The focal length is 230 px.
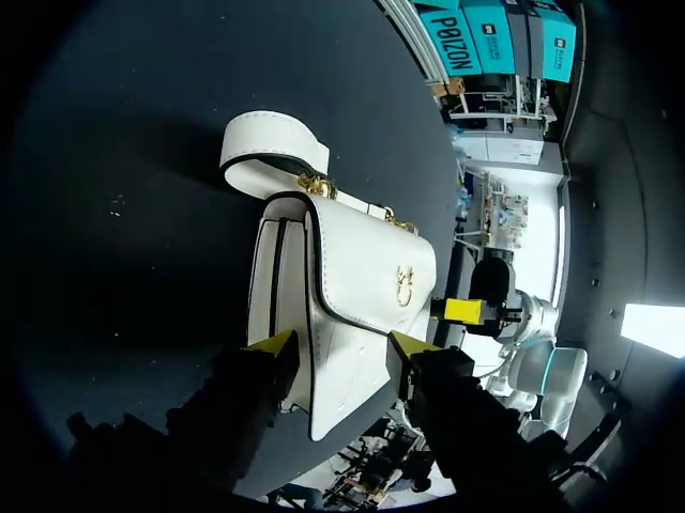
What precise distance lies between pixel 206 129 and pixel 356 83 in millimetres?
166

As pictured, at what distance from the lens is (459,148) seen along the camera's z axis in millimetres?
3458

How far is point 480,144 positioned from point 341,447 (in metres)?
4.410

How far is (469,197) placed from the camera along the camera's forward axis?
13.124ft

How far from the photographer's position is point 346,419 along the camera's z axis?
0.245 metres

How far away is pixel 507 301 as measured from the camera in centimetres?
25.1

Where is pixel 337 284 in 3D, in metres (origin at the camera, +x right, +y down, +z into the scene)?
(-0.002, 0.013, 0.100)

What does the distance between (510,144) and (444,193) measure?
3.888 meters

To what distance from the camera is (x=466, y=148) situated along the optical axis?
3388 millimetres

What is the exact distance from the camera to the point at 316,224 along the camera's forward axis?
0.095 m

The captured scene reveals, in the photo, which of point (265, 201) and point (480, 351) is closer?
point (265, 201)

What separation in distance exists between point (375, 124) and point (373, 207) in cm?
9.5

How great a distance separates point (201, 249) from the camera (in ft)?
0.331

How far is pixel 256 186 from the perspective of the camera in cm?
11.5

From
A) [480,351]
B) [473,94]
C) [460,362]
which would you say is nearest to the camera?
[460,362]

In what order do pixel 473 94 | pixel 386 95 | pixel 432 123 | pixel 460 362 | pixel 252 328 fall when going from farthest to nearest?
pixel 473 94 > pixel 432 123 > pixel 386 95 > pixel 252 328 > pixel 460 362

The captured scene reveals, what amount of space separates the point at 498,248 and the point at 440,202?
14.880 feet

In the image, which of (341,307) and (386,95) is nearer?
(341,307)

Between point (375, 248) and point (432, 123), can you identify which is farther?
point (432, 123)

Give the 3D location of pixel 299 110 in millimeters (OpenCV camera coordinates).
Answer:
(-30, -103, 136)

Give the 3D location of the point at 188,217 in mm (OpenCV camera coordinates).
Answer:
(-76, -19, 93)

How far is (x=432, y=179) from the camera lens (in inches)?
15.90

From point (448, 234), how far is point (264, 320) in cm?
57.0
